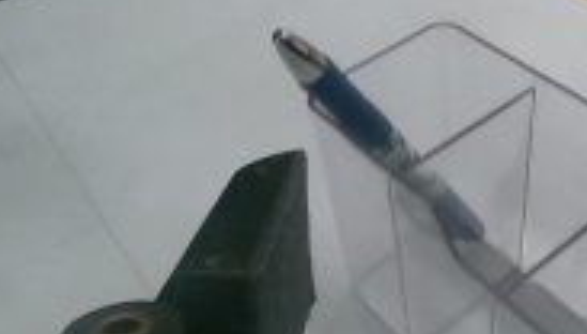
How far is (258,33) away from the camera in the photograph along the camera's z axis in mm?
433

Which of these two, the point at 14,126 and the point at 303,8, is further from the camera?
the point at 303,8

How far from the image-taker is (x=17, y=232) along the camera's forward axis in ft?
1.140

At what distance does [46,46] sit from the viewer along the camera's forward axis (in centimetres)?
46.0

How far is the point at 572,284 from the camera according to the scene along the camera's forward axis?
0.200 m

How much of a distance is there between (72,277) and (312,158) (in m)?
0.120

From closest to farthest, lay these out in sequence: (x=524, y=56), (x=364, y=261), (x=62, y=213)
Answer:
(x=364, y=261) < (x=62, y=213) < (x=524, y=56)

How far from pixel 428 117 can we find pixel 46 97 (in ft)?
0.831

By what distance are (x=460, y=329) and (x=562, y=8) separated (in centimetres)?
27.0

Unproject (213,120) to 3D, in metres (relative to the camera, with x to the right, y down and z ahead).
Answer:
(-0.041, -0.025, 0.382)

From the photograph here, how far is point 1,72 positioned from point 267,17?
0.533 ft

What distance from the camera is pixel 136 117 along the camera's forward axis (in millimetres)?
394

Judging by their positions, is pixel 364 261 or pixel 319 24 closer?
pixel 364 261

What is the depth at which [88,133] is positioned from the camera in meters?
0.392

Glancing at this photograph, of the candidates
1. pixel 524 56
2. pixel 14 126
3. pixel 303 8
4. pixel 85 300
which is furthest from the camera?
pixel 303 8

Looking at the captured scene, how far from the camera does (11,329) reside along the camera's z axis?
12.07 inches

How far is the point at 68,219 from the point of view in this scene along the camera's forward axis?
347 mm

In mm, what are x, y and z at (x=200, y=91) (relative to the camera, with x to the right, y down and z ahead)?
(-50, -42, 402)

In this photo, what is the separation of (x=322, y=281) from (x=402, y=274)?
76 mm

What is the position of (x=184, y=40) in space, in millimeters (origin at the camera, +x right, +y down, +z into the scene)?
(-65, -78, 442)

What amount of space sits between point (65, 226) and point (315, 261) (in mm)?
124

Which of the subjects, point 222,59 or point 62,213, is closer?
point 62,213

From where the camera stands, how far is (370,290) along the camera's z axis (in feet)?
0.863
